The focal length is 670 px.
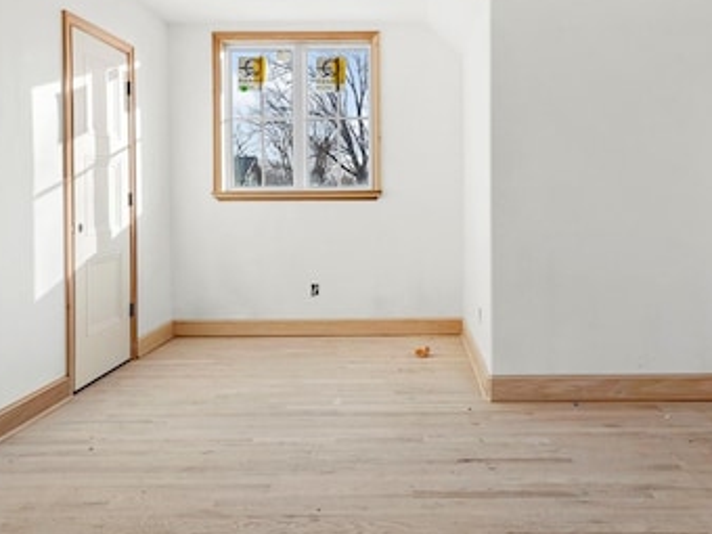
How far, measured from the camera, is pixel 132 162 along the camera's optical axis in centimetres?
454

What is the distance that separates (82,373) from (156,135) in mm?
1840

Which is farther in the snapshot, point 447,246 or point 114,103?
point 447,246

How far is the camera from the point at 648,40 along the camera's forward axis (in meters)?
3.30

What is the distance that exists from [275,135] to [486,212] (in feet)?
7.32

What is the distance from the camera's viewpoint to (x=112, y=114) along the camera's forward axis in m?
4.19

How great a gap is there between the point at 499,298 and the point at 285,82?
2.67 m

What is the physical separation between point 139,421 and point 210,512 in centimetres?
113

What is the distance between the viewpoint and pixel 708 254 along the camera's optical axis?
335cm

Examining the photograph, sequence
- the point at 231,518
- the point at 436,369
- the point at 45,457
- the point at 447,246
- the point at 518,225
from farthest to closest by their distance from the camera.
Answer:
1. the point at 447,246
2. the point at 436,369
3. the point at 518,225
4. the point at 45,457
5. the point at 231,518

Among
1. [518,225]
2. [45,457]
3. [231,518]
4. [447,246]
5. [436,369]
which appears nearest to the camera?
[231,518]

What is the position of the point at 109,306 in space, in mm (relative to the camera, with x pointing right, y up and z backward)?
(-1484, -226, -4249)

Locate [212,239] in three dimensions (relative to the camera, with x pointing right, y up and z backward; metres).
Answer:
(-1.08, 0.22, -5.23)

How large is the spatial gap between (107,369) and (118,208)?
0.99 m

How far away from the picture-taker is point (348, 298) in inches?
204

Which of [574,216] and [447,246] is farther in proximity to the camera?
[447,246]

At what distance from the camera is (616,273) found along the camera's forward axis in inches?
134

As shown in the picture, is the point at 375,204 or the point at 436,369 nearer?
the point at 436,369

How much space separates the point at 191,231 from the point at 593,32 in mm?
3264

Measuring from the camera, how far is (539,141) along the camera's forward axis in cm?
339

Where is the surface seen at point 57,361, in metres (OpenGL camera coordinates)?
(-1.53, -0.47, -3.65)

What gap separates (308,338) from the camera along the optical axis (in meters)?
5.15

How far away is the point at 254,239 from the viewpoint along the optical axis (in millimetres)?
5205
